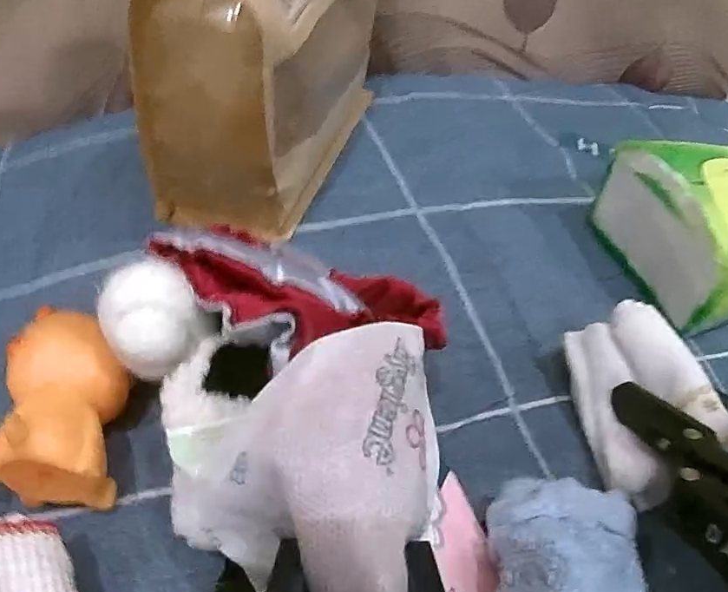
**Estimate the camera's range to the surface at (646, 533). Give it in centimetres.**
I'd say 18 cm.

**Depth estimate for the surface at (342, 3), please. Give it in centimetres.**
That's 26 cm.

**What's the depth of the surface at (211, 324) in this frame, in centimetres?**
Its depth is about 17 cm.

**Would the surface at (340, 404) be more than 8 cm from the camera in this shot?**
yes

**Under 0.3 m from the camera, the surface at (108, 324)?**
yes

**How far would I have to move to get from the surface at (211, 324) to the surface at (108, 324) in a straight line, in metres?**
It comes to 0.03 m.

